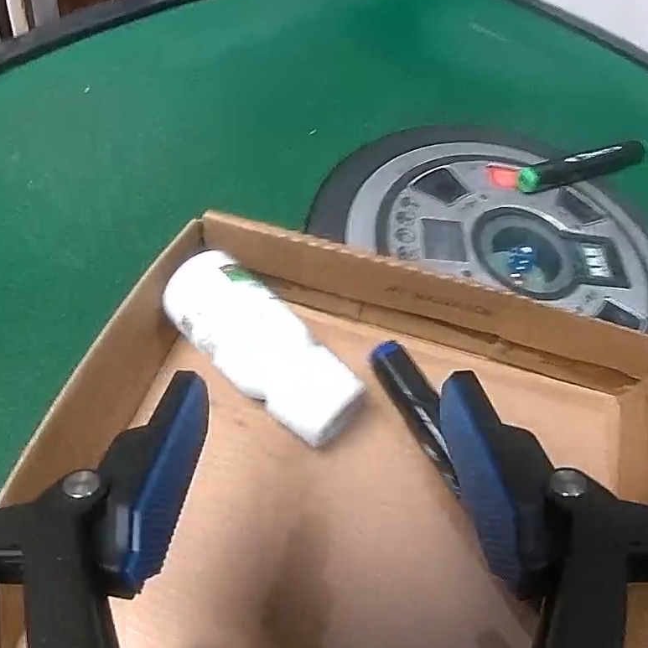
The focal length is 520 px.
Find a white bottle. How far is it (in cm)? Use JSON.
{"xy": [261, 345], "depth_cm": 17.2}
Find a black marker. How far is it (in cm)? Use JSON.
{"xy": [412, 396], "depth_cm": 18.1}
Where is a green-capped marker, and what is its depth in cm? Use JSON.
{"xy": [579, 165], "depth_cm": 30.7}
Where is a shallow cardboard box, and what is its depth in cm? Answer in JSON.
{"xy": [579, 354], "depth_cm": 19.0}
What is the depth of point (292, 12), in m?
0.46
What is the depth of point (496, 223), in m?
0.28
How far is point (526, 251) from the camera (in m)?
0.26
